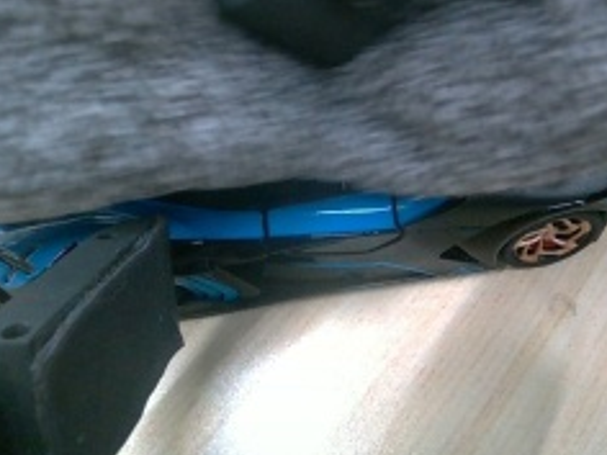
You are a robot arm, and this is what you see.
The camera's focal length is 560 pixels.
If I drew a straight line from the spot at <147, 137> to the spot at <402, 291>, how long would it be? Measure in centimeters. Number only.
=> 6.6
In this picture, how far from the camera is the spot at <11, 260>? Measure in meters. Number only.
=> 0.093
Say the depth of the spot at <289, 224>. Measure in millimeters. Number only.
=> 96
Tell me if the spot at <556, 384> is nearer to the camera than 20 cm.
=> yes
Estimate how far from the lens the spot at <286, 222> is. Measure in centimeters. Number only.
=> 9.6
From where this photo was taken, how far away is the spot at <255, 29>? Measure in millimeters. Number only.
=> 79
